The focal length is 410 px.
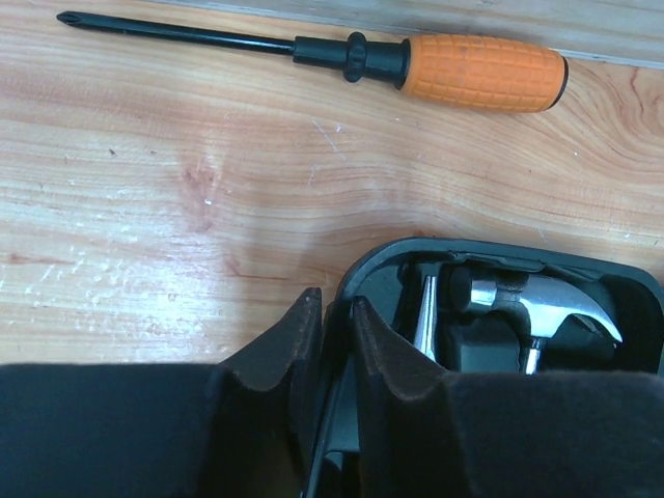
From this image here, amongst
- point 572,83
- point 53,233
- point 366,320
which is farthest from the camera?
point 572,83

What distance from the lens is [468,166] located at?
176 mm

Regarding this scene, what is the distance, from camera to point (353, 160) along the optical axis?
0.542 feet

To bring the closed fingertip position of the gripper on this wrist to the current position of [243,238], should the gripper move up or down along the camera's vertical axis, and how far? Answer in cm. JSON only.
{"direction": "up", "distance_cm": 2.4}

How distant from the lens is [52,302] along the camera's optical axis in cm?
14.6

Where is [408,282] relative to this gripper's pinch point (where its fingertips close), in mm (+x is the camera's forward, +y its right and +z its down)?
(19, 30, -6)

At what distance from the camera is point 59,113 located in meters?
0.14

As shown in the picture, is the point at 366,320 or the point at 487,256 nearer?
the point at 366,320

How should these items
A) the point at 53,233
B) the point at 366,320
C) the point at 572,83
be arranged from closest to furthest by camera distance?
the point at 366,320, the point at 53,233, the point at 572,83

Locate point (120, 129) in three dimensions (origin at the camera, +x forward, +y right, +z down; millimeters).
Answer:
(147, -80, -45)

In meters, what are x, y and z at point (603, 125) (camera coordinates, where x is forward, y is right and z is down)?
(0.188, 0.124, -0.060)

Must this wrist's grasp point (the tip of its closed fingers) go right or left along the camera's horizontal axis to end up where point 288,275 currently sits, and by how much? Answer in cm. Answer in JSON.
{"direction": "left", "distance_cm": 1.9}

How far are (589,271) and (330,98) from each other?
0.13 meters

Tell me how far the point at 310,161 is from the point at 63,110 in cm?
9.0

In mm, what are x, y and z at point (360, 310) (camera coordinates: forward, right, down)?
(122, 7, 17)

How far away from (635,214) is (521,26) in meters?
0.11

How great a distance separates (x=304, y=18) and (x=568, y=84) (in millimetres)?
122

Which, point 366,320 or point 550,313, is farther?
point 550,313

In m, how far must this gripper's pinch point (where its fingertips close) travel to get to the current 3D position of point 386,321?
0.03

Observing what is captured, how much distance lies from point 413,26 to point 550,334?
13.3 centimetres

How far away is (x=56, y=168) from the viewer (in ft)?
0.47

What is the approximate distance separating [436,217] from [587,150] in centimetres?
8.2

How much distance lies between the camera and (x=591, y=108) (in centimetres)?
18.6

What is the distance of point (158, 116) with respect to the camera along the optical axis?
0.489 ft

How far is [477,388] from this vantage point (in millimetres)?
33

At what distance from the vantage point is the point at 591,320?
0.17 m

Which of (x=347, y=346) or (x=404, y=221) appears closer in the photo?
(x=347, y=346)
